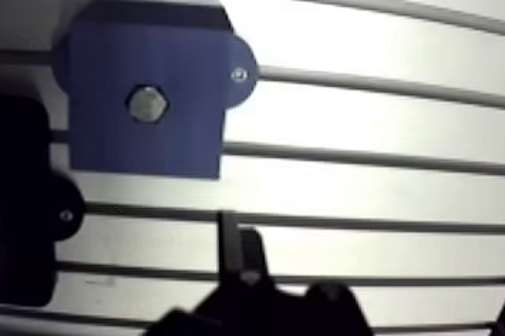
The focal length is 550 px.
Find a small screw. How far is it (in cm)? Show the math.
Location: (145, 100)
Endpoints: (133, 91), (160, 118)
Size in the image = sqrt((160 - 133)^2 + (118 - 91)^2) = 38 px
True size ≈ 1.8 cm
Depth = focal length * true size / size in the image = 550 * 1.8 / 38 = 26.1 cm
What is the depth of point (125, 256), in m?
0.373
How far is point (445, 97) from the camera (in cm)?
33.1
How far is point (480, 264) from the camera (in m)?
0.388
